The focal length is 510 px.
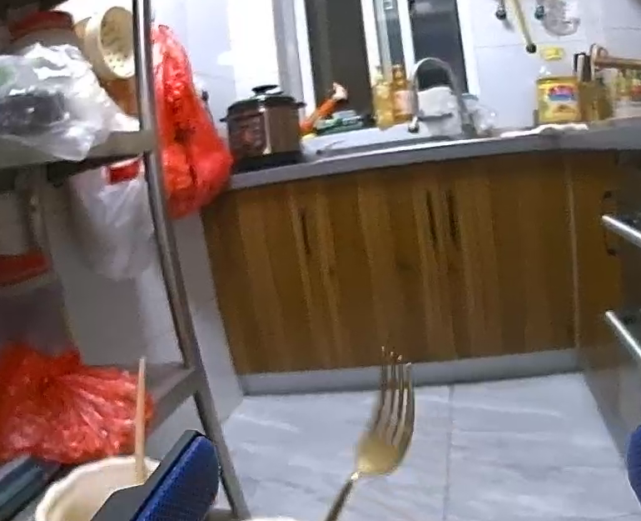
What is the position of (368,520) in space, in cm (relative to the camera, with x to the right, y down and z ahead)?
(9.1, 59.9, 107.8)

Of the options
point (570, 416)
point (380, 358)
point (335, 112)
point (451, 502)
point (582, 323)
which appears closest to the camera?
point (451, 502)

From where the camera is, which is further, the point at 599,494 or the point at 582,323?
the point at 582,323

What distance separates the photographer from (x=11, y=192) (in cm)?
92.9

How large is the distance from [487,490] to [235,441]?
0.826 m

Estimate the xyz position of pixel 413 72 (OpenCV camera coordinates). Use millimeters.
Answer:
(373, -814, 2081)

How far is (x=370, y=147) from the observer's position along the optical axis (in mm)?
2034

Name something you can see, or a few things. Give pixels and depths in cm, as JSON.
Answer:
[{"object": "tiled floor", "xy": [425, 456], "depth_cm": 128.5}, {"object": "gold fork", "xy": [384, 439], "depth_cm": 22.6}]

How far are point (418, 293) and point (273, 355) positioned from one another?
0.567 meters

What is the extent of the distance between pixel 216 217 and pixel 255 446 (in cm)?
75.7

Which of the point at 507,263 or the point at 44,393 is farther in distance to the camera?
the point at 507,263

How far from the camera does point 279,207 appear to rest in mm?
1661

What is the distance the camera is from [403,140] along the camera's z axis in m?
1.927

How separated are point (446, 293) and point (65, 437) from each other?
124.1cm

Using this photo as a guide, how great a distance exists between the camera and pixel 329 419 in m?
1.585

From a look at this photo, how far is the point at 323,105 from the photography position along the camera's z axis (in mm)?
2191

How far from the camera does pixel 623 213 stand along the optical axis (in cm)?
91.6

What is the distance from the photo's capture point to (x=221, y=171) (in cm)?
153.8
